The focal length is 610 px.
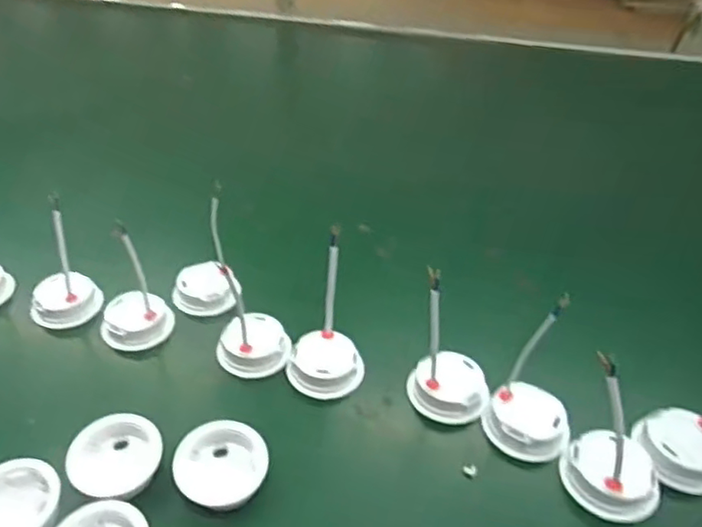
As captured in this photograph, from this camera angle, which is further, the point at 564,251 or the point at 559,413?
the point at 564,251

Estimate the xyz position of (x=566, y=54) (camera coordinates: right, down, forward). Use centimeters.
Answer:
(52.1, -50.8, 151.9)

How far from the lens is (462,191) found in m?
1.776

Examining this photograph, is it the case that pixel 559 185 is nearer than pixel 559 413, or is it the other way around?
pixel 559 413

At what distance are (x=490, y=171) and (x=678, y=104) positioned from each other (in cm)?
49.3

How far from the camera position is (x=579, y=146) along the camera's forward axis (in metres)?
1.498

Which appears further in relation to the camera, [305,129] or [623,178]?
[305,129]

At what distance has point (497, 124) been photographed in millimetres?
1694

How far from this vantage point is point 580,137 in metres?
1.498

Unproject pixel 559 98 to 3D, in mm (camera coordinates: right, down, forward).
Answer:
(512, -406, 1540)

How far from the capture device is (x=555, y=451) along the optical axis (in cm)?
53.2

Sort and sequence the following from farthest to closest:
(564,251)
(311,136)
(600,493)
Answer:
(311,136) → (564,251) → (600,493)

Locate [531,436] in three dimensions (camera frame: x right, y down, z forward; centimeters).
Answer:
(14.9, 14.3, 51.8)

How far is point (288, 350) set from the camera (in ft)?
1.954

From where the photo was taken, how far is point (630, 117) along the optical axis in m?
1.406

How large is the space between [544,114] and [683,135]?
0.358 meters

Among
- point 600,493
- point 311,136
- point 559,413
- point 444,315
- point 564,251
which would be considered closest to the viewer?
point 600,493

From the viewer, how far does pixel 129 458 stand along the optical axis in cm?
50.9

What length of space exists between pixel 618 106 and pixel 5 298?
1.316 meters

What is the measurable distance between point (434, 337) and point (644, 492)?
198mm

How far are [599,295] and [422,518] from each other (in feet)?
3.176

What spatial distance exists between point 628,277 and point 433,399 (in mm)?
945

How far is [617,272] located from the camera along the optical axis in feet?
4.485
